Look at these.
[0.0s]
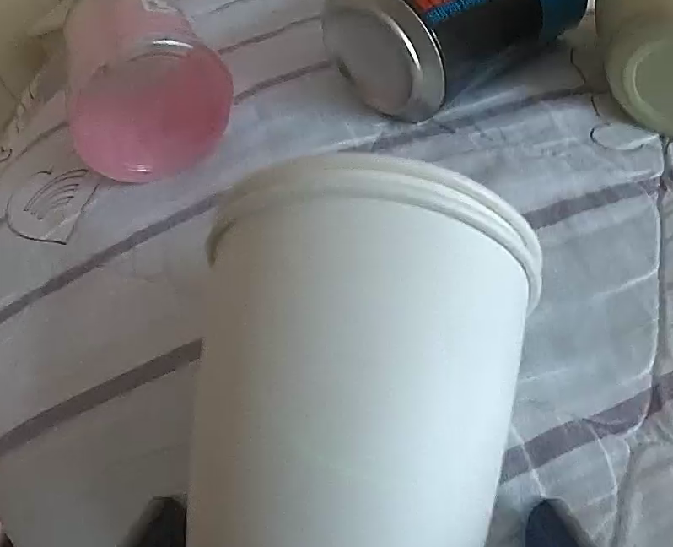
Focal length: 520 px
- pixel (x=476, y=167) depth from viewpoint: 17.6cm.
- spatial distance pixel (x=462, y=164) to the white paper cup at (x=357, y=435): 12.7cm.
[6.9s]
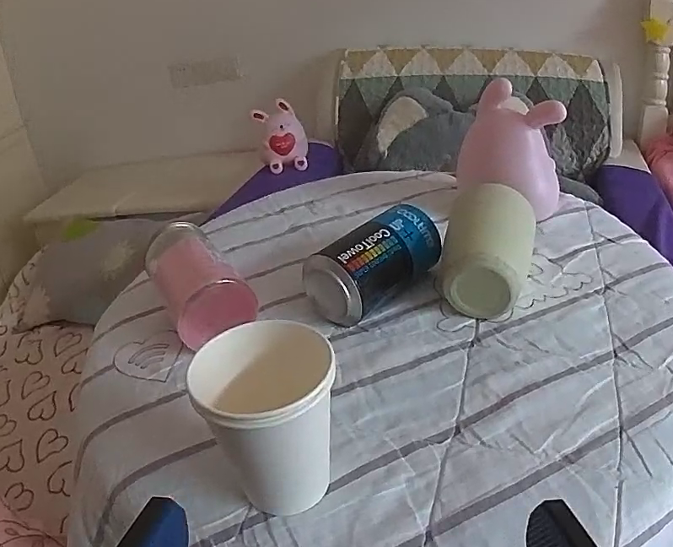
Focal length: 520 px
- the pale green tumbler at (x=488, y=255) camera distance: 36.9cm.
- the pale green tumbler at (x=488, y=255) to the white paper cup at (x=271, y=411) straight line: 21.8cm.
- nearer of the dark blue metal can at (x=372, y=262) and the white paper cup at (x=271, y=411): The white paper cup.
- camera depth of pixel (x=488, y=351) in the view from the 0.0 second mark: 8.5cm.
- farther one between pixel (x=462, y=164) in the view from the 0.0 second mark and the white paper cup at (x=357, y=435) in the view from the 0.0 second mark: Pixel (x=462, y=164) in the view from the 0.0 second mark.
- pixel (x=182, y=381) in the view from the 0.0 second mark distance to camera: 14.7cm.
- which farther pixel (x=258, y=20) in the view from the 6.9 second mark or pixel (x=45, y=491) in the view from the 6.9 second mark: Pixel (x=258, y=20) in the view from the 6.9 second mark.
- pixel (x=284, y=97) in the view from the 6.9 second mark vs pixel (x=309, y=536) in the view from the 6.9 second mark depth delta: 125.6cm.
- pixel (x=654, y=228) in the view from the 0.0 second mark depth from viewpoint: 14.8cm.
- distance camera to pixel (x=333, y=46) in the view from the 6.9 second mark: 138.1cm.
